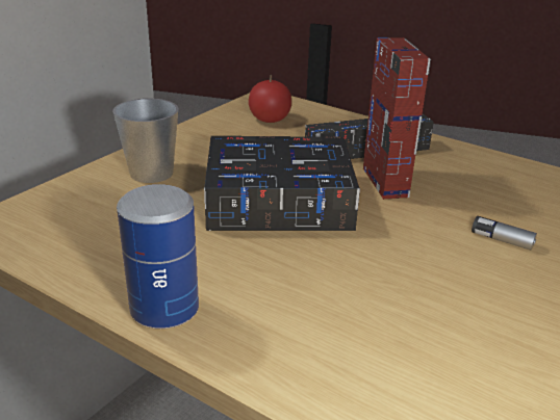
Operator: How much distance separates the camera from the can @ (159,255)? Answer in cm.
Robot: Approx. 55.4 cm
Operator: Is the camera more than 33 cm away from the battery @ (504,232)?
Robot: Yes
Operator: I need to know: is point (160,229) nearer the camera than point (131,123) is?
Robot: Yes
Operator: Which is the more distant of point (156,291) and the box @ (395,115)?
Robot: The box @ (395,115)
